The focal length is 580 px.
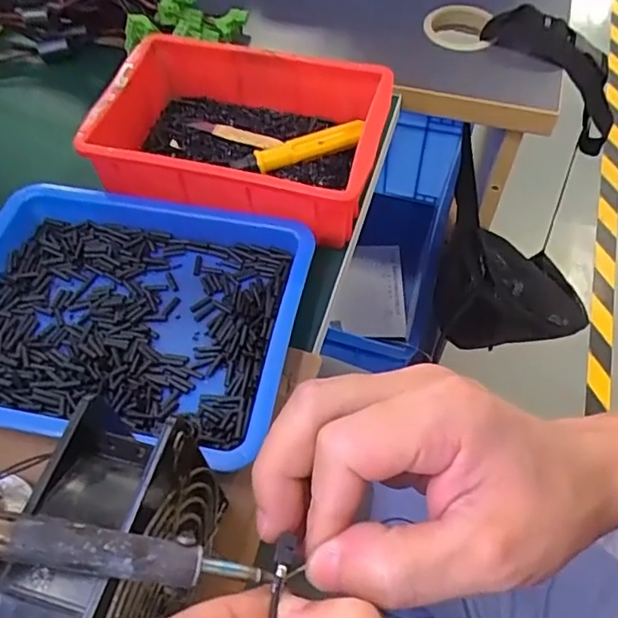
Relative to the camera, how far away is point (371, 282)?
117.3 cm

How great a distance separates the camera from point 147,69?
0.434 meters

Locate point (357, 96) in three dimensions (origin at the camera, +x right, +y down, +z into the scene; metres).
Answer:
(0.037, -0.160, 0.438)

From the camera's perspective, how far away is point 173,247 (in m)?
0.404

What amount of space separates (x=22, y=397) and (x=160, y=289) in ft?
0.345

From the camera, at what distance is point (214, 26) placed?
19.98 inches

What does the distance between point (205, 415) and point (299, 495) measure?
13.8cm

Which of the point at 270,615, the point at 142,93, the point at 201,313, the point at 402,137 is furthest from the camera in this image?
the point at 402,137

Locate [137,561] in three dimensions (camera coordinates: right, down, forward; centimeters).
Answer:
(-5.3, 7.8, 17.9)

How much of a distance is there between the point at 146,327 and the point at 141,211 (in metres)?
0.087

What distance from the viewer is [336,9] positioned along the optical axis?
2.258ft

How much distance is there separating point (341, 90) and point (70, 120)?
24.9 centimetres

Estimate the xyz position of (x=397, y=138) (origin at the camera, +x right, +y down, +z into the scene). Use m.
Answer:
(0.178, -0.341, 1.169)

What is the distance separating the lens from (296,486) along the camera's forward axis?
0.209 metres

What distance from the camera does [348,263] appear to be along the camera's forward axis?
116.7cm

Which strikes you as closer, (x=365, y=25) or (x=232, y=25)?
(x=232, y=25)

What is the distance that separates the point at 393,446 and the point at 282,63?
0.335 metres

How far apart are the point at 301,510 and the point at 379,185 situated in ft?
3.795

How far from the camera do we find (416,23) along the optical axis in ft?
2.219

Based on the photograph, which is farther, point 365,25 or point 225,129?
point 365,25

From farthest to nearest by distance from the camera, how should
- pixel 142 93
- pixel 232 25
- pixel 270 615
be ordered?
pixel 232 25, pixel 142 93, pixel 270 615

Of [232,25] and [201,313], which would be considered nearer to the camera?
[201,313]

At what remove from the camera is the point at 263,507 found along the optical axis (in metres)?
0.207
